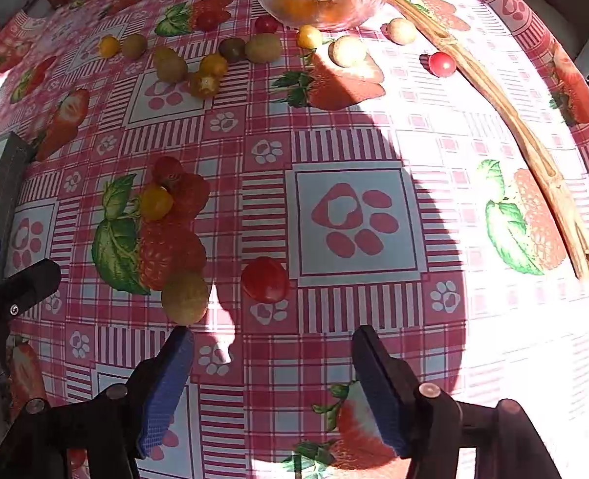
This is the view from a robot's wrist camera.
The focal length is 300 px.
Looking from the camera, how much further away is the spot at pixel (378, 36) than the spot at pixel (141, 205) (centimeters)? Roughly is fine. Leave out the unit.

5

I want the one farther from the camera, the spot at pixel (418, 46) or the spot at pixel (484, 348).

spot at pixel (418, 46)

How far off is the spot at pixel (129, 399) from whoever took this picture (centimeters)? Roughly is fine. Leave out the unit.

7

How far is the spot at pixel (221, 235) away from the spot at pixel (484, 348) (centimeters)? Roughly is fine. Leave out the unit.

17

What distance separates the spot at pixel (378, 36) from the spot at pixel (418, 46) (centimeters)? Roughly is fine. Leave out the unit.

4

Quick one: depth of the spot at pixel (221, 235) (centimeters)? Roughly is fine. Leave out the unit.

17

What is the distance between the camera and the spot at pixel (510, 391) (centimeters)? Roughly is fine. Leave out the unit.

13

